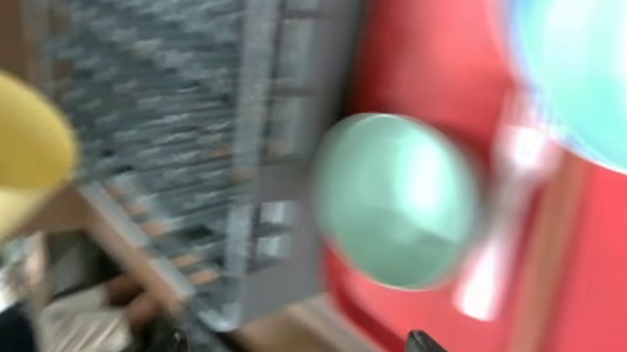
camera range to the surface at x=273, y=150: 13 in
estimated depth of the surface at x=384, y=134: 13 in
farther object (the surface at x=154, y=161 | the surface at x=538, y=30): the surface at x=154, y=161
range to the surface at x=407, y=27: 13 in
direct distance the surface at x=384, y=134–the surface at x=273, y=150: 3 in
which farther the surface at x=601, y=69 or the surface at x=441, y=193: the surface at x=441, y=193
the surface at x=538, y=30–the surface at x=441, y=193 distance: 5 in
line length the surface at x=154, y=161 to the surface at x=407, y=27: 13 in
